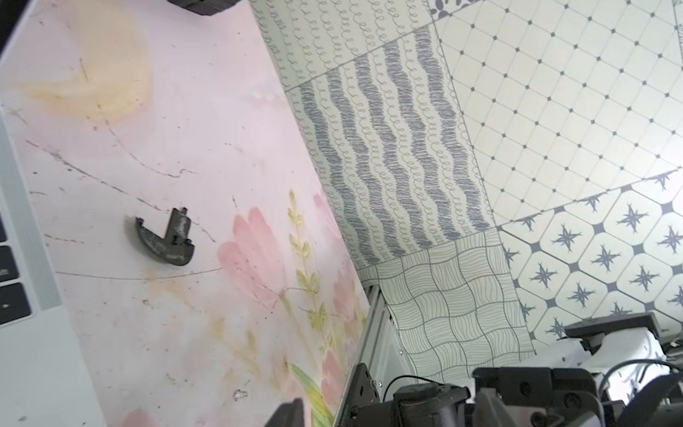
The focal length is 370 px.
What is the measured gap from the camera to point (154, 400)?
268mm

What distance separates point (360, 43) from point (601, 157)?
45.3 cm

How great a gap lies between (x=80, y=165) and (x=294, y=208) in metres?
0.283

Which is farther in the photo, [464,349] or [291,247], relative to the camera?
[464,349]

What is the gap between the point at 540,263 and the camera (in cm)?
66.1

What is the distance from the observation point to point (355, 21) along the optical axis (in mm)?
634

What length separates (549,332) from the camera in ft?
2.282

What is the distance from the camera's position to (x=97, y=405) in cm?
22.6

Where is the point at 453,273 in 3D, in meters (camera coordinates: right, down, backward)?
(0.223, 0.111, -0.715)

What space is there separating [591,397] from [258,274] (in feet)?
1.061

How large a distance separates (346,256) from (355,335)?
12.7 centimetres

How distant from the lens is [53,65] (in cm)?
27.6

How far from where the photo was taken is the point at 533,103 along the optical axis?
0.590m

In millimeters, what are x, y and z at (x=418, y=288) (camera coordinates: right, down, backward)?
(160, 141, -742)

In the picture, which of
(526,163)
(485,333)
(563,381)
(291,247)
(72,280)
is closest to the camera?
(563,381)

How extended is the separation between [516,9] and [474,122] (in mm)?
175

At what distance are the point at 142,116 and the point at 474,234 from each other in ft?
1.813

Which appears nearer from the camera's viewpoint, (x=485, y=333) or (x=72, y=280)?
(x=72, y=280)

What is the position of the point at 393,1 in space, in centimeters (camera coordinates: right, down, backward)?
(9.0, -32.9, -60.9)

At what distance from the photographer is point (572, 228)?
628 mm

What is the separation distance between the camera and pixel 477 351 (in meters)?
0.750

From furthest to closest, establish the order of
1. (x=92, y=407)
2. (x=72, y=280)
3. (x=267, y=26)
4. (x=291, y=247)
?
(x=267, y=26) → (x=291, y=247) → (x=72, y=280) → (x=92, y=407)

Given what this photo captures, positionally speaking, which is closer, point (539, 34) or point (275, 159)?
point (275, 159)
